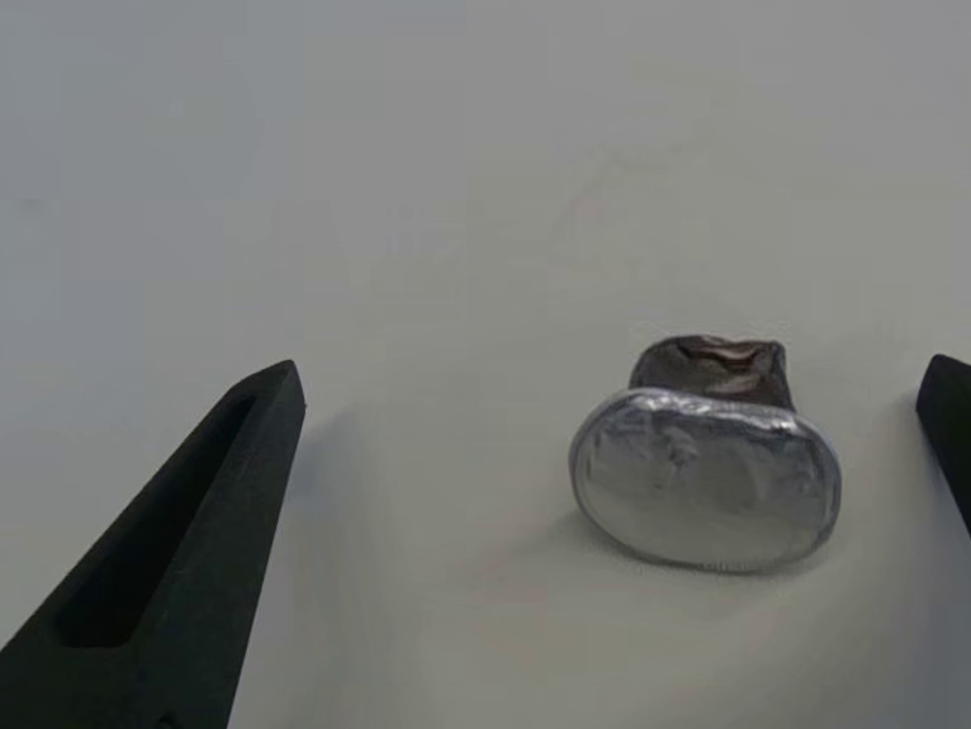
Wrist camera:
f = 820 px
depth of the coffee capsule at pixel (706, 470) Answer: About 10.6cm from the camera.
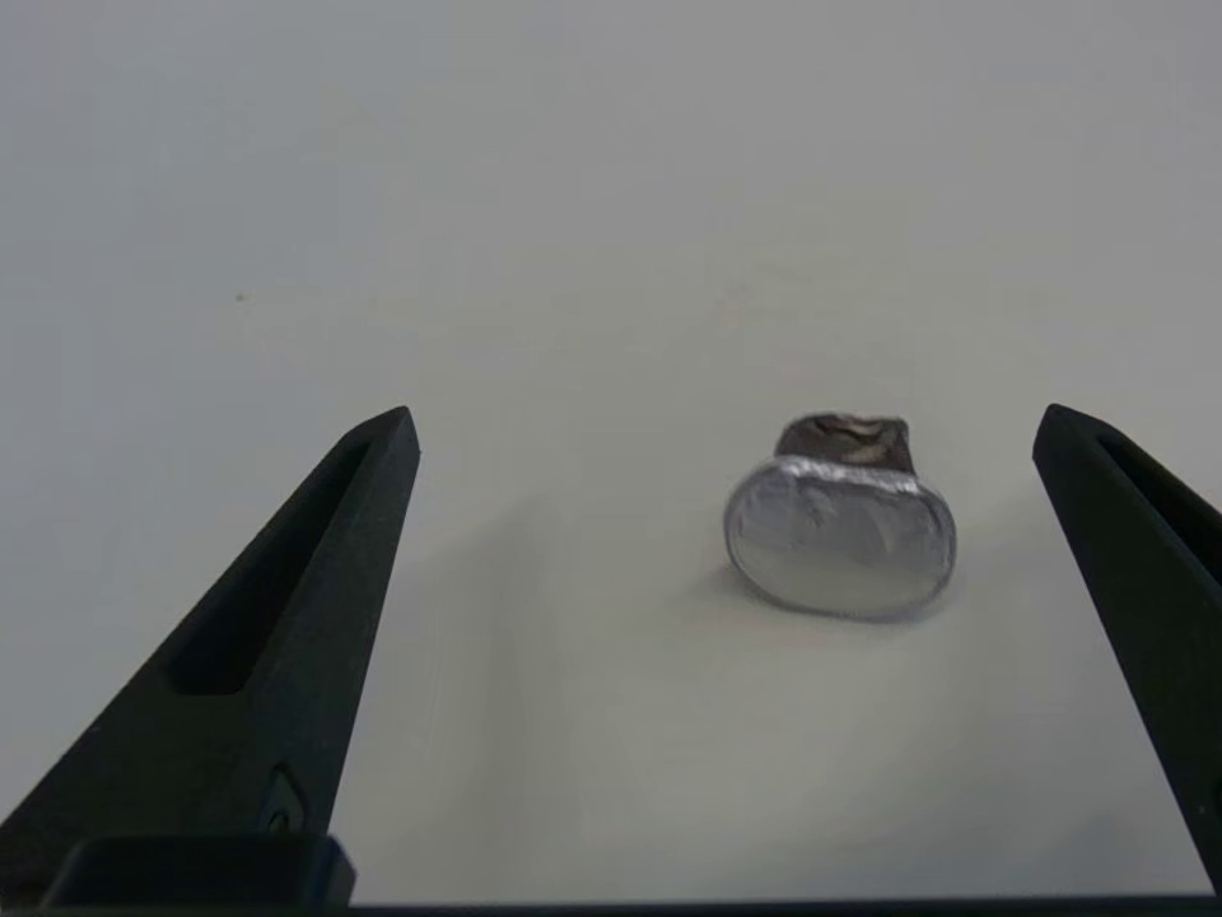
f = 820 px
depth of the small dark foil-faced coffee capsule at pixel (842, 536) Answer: About 12.7cm from the camera.
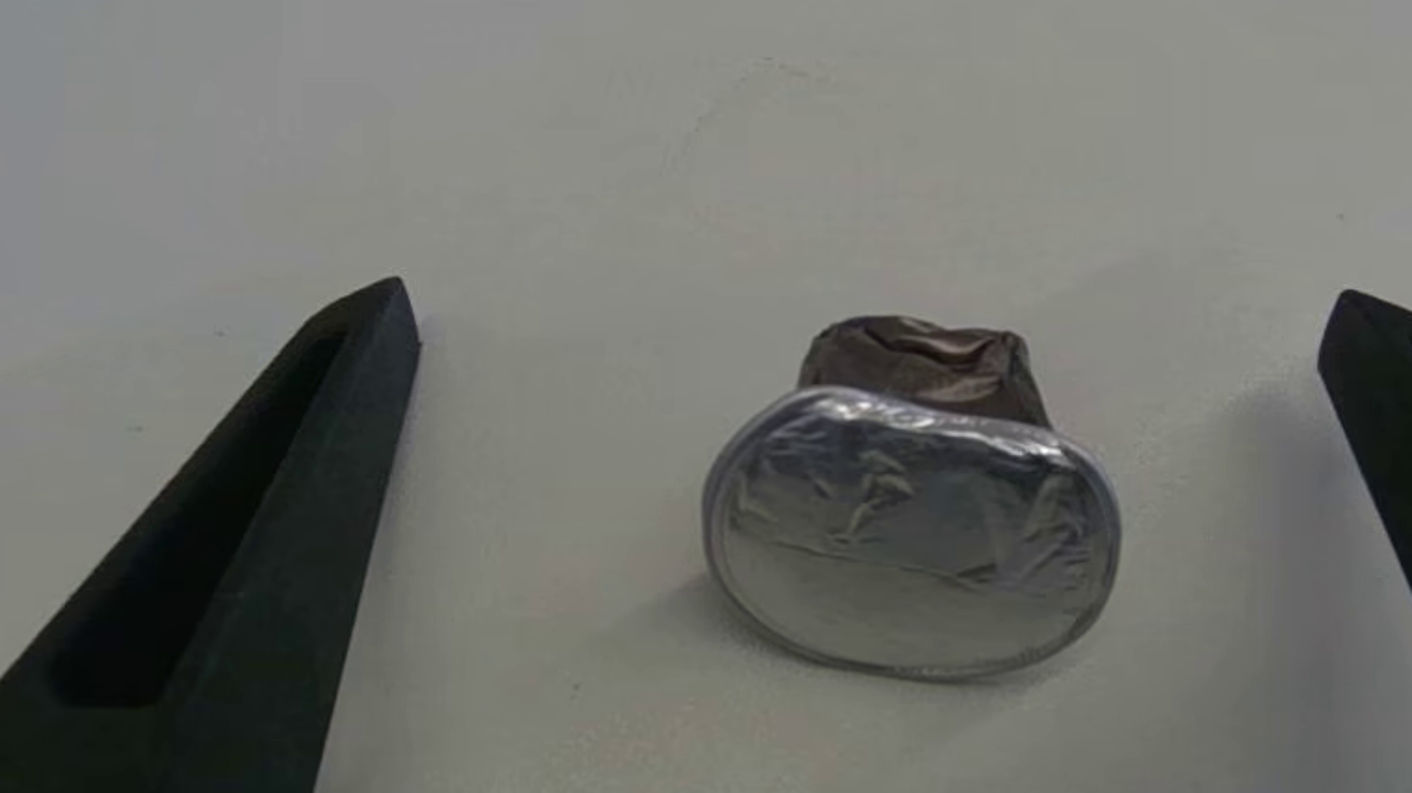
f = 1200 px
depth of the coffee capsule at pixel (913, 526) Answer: About 10.2cm from the camera.
